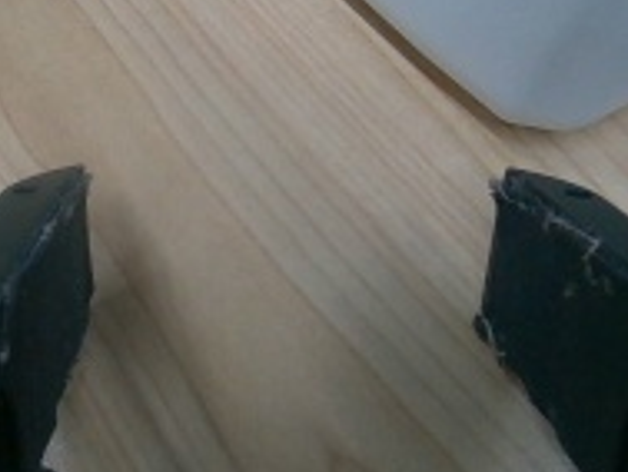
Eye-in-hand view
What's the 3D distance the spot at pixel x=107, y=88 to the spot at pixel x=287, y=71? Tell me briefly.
~32 millimeters
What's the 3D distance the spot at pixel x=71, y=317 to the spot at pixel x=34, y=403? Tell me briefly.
~14 millimeters
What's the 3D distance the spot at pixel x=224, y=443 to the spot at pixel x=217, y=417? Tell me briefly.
~4 millimeters
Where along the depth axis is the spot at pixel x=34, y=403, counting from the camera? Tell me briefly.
Roughly 71 millimeters.
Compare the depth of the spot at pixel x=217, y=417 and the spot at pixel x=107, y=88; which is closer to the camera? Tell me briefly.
Looks like the spot at pixel x=217, y=417.
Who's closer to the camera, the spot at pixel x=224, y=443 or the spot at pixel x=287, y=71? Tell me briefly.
The spot at pixel x=224, y=443, by the look of it.
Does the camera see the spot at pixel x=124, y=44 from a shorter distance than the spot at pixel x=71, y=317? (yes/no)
no
